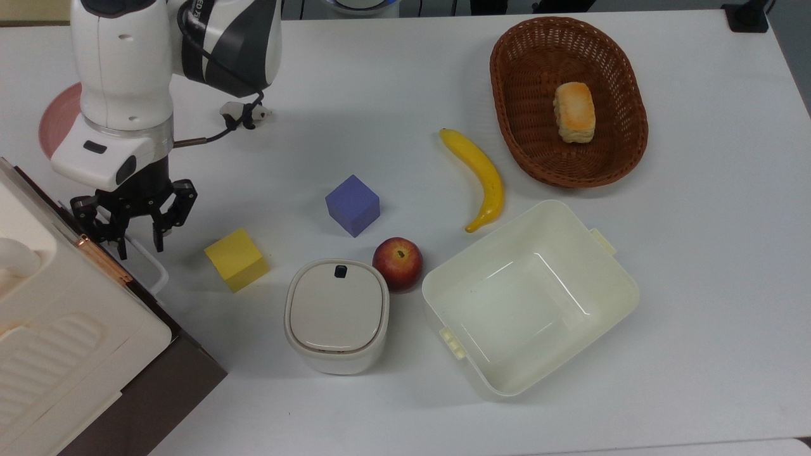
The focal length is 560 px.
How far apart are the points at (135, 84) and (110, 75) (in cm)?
2.1
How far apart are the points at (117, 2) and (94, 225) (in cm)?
28.3
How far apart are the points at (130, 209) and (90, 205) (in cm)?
4.2
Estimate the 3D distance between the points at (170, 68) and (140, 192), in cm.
15.5
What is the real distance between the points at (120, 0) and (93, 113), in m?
0.120
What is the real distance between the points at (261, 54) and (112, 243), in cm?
31.4
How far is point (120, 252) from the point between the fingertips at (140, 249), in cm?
3.2
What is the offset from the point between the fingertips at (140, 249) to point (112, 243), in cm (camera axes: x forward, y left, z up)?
-4.1, 1.5, 0.9
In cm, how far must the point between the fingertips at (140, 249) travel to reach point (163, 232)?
4.8
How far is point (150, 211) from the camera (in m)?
0.683
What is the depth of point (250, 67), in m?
0.590
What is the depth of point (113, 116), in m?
0.548
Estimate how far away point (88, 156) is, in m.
0.550
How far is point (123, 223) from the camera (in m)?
0.675
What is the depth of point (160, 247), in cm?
74.5
